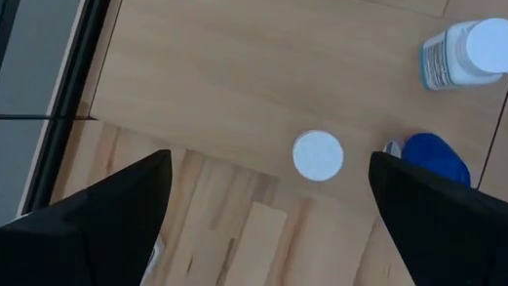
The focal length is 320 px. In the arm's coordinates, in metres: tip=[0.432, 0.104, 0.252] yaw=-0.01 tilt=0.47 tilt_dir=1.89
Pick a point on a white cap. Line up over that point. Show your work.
White cap: at (317, 150)
Where the gripper would land: (291, 154)
Error right in the image ≈ 0.019 m
Error up in the image ≈ 0.003 m
Image right, in the arm's axes = (cos(yaw), sin(yaw)) = (cos(-0.01), sin(-0.01)) = (1.000, -0.010)
Image up, in the arm's axes = (-sin(yaw), cos(yaw)) = (0.010, 1.000)
Move = error right * image right + error up * image up = 0.019 * (1.000, -0.010) + 0.003 * (0.010, 1.000) = (0.019, 0.003) m
New position = tip + move = (0.432, 0.104) + (0.019, 0.003) = (0.451, 0.107) m
Length of the move = sqrt(0.019^2 + 0.003^2) = 0.019 m
Lined up before moving (within 0.02 m)? 0.019 < 0.02, so yes
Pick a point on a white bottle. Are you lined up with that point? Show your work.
White bottle: at (477, 51)
Where the gripper would land: (291, 154)
Error right in the image ≈ 0.131 m
Error up in the image ≈ 0.072 m
Image right, in the arm's axes = (cos(yaw), sin(yaw)) = (cos(-0.01), sin(-0.01)) = (1.000, -0.010)
Image up, in the arm's axes = (-sin(yaw), cos(yaw)) = (0.010, 1.000)
Move = error right * image right + error up * image up = 0.131 * (1.000, -0.010) + 0.072 * (0.010, 1.000) = (0.132, 0.071) m
New position = tip + move = (0.432, 0.104) + (0.132, 0.071) = (0.564, 0.175) m
Length of the move = sqrt(0.132^2 + 0.071^2) = 0.150 m
Lined up (within 0.02 m)? 0.150 >= 0.02, so no
